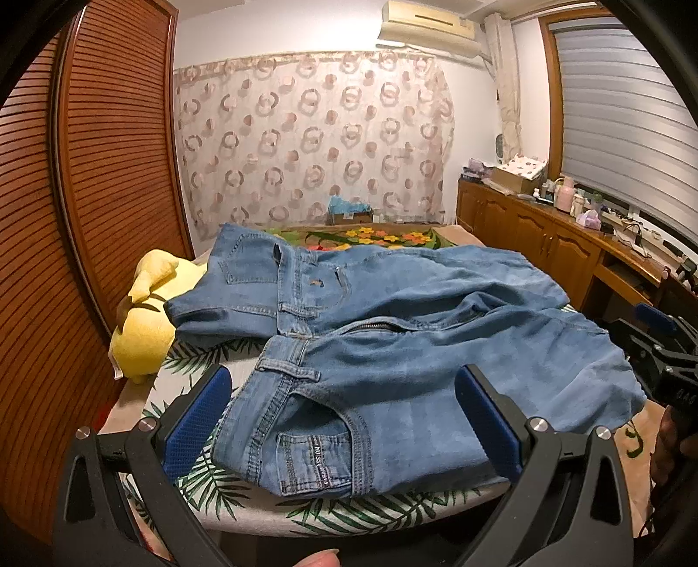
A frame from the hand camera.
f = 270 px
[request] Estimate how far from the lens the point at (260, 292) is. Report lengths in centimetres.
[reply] 33.7 cm, roughly.
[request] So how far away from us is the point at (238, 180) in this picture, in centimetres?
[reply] Approximately 179.6 cm.
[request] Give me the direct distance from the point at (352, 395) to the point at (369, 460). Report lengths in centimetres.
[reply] Around 6.1 cm.
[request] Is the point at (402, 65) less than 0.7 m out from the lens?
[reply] Nope.
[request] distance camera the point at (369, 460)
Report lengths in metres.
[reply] Close to 0.165 m.
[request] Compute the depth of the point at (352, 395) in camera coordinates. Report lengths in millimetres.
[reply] About 215 mm.
